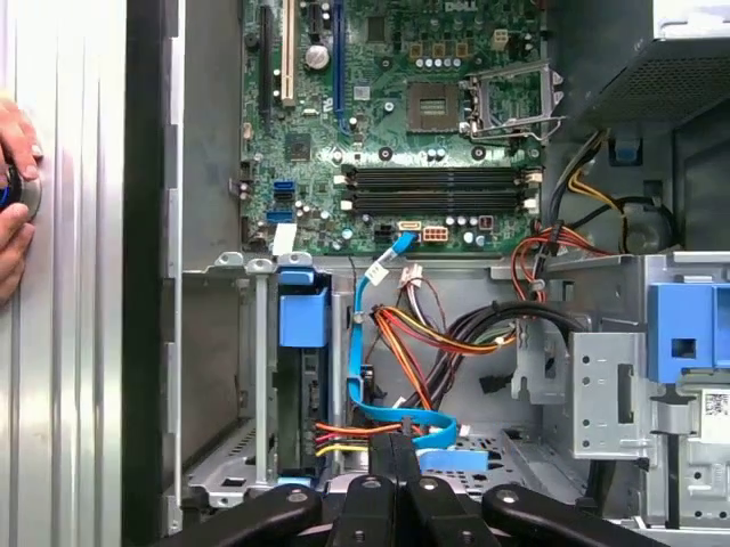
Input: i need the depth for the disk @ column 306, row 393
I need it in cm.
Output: 23.1 cm
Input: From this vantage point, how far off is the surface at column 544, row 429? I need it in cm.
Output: 35.3 cm
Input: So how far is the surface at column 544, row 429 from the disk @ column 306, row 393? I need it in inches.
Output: 8.6 in
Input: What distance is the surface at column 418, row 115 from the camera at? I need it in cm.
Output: 36.4 cm
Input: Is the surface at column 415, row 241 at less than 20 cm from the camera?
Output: No
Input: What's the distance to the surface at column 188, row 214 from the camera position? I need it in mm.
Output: 289 mm
